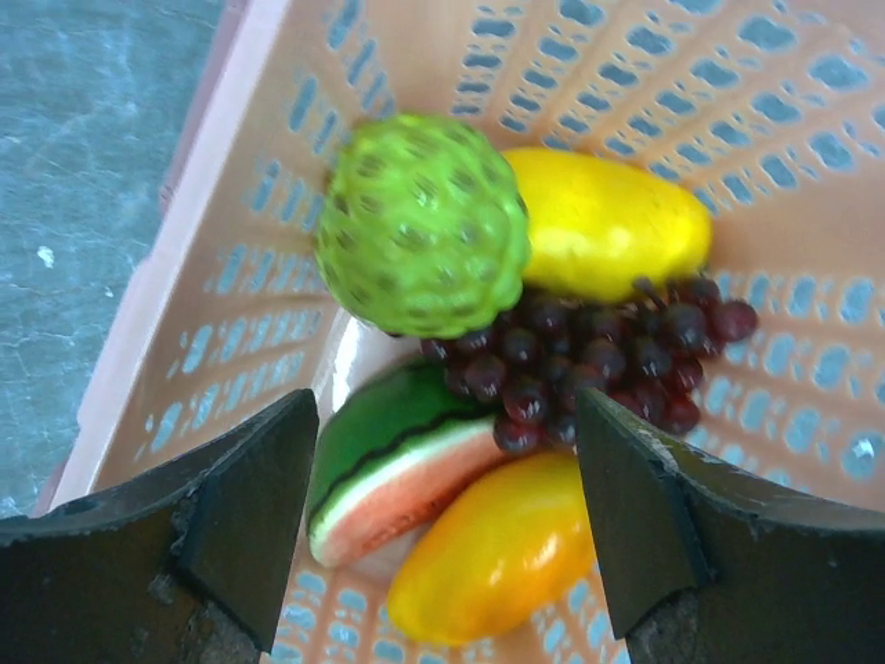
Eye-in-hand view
If the arm adds an item to the left end of the row formed by the bumpy green ball and the yellow fruit at (610, 224), which one does it go next to, the yellow fruit at (610, 224) or the bumpy green ball? The bumpy green ball.
Which side of the bumpy green ball, left or right in the camera view, faces away from the yellow fruit at (610, 224)? Left.
